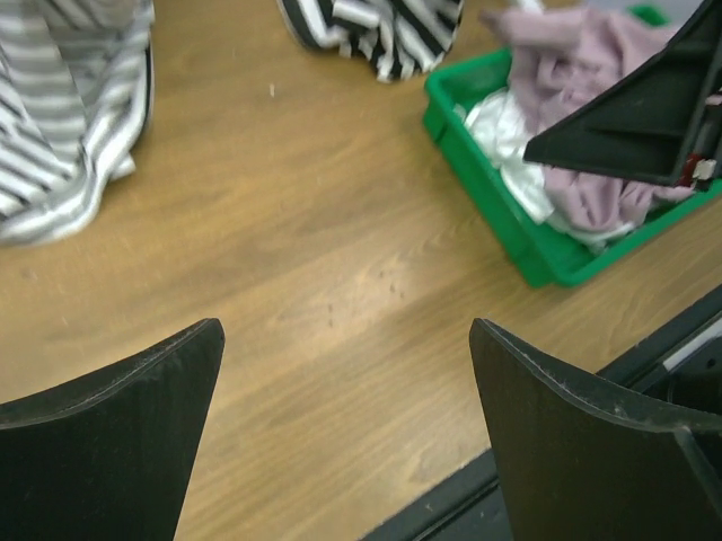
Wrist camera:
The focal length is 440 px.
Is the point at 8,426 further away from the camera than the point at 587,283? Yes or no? No.
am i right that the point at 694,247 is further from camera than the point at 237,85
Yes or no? Yes.
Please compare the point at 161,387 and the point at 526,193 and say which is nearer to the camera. The point at 161,387.
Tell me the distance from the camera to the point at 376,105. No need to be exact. 483mm.
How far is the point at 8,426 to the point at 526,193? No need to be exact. 478mm.
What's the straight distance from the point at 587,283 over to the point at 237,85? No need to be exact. 422mm.
